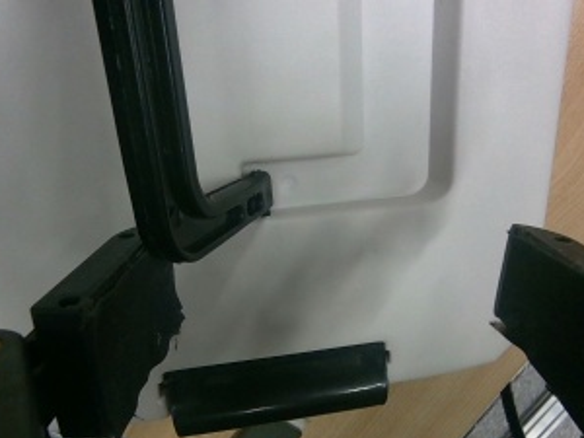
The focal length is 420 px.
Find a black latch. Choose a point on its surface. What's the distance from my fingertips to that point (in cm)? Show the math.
Where the fingertips would meet: at (334, 261), depth ≈ 11.4 cm
Black latch: at (275, 388), depth ≈ 13.5 cm
Ahead = object depth - fingertip depth = 13.5 - 11.4 = 2.1 cm
Right of the fingertips ≈ -1.7 cm
Down from the fingertips ≈ 4.2 cm
Total distance = √(ahead² + right² + down²) = √(2.1² + (-1.7)² + 4.2²) = 5.0 cm
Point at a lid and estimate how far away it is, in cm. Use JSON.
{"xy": [353, 108], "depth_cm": 11.9}
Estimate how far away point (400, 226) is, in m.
0.13
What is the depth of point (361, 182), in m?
0.13
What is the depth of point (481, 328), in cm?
14.4
